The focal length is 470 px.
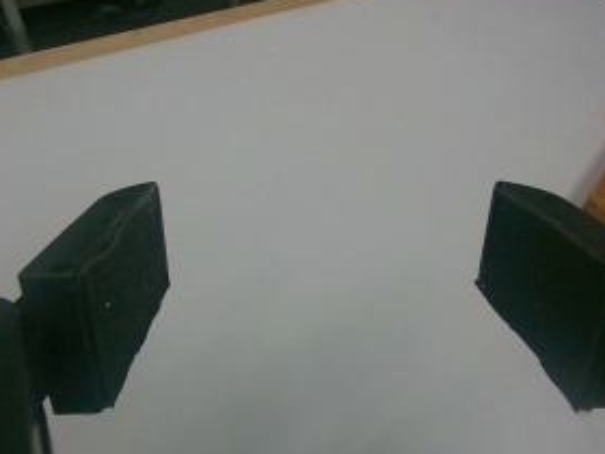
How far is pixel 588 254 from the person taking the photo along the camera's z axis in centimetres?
7.7

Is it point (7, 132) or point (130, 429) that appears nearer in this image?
point (130, 429)

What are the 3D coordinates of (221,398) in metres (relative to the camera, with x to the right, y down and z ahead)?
(-0.030, 0.064, 0.173)

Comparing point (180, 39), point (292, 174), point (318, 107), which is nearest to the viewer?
point (292, 174)

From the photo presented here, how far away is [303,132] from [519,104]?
170 mm

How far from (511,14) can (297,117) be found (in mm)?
318

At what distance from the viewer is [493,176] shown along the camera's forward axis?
28.6 cm

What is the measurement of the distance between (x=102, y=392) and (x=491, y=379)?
0.160 m

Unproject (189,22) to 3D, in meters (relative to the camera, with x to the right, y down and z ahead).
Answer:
(-0.102, -0.184, 0.422)

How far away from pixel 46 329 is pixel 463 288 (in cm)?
18.9

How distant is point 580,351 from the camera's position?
8.0 cm

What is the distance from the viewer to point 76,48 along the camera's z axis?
1.224 ft

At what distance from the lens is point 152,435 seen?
161 millimetres

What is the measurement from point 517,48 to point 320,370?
0.377 meters

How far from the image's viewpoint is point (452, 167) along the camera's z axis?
28.9cm

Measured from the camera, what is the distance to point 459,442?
16.8 centimetres

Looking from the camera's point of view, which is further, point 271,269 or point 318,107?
point 318,107

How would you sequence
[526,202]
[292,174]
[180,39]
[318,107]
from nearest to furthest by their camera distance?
[526,202] < [292,174] < [318,107] < [180,39]

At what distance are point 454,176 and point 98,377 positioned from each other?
0.818 ft

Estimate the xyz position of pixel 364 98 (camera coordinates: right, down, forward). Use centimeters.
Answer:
(4.5, -9.3, 34.3)

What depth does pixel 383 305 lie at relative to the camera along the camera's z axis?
0.689ft

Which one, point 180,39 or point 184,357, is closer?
point 184,357

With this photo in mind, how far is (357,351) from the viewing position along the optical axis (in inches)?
7.56
